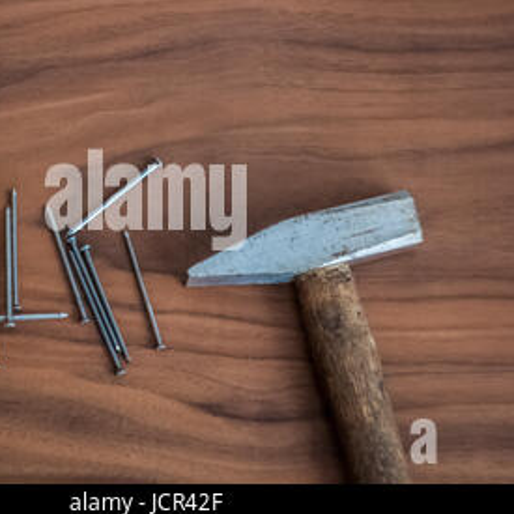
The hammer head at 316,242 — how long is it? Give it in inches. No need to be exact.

4

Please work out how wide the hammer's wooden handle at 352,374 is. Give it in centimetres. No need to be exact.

2

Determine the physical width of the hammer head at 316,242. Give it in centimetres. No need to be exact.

2

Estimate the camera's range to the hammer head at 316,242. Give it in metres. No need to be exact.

0.44

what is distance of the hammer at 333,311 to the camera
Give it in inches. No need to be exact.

17

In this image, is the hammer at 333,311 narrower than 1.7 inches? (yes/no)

No.

